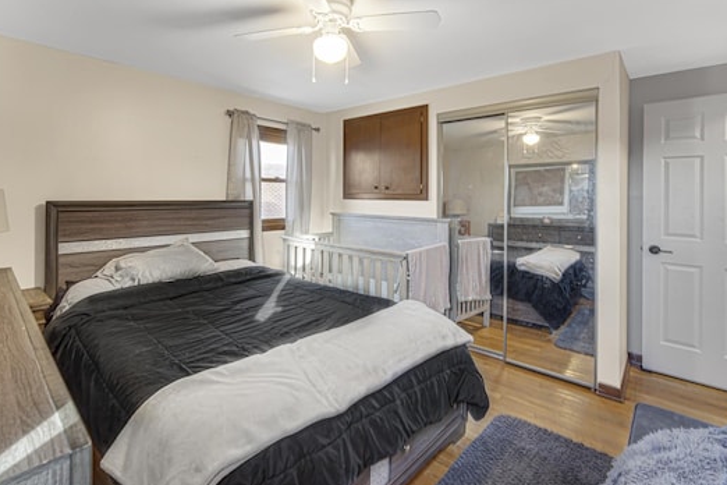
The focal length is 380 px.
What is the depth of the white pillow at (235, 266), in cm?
319.5
